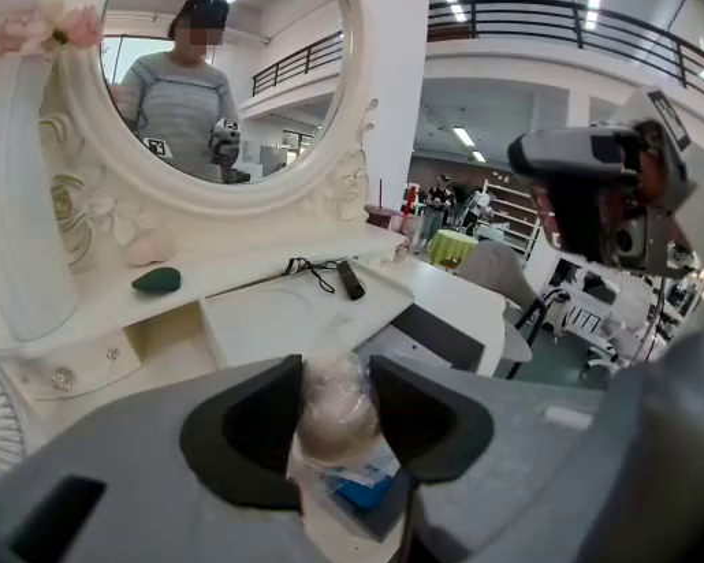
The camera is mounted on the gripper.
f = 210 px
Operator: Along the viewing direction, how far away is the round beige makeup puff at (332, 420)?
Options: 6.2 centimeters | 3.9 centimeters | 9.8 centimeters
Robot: 9.8 centimeters
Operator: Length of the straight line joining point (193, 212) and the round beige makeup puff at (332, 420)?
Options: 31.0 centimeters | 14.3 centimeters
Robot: 31.0 centimeters
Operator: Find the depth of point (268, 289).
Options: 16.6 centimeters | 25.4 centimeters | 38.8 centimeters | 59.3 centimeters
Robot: 25.4 centimeters
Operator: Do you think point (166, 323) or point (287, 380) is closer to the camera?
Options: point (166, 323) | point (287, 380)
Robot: point (287, 380)
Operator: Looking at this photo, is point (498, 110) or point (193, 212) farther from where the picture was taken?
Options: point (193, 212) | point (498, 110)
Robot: point (498, 110)
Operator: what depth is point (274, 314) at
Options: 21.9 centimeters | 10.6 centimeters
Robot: 21.9 centimeters
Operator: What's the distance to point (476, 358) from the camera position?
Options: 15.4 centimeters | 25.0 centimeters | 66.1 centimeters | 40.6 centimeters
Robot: 25.0 centimeters
